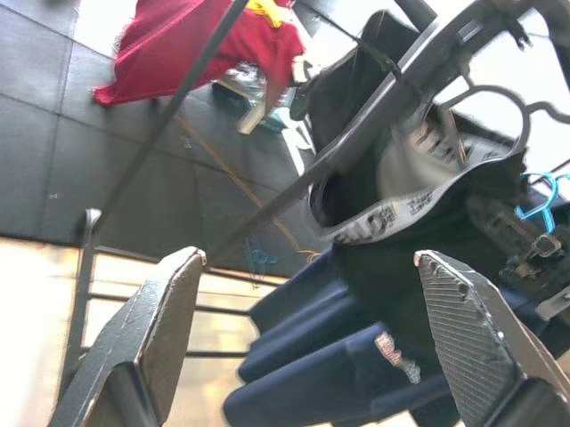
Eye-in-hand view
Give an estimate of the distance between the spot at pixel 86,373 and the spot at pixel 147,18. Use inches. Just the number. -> 60.9
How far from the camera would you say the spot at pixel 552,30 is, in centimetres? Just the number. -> 28.2
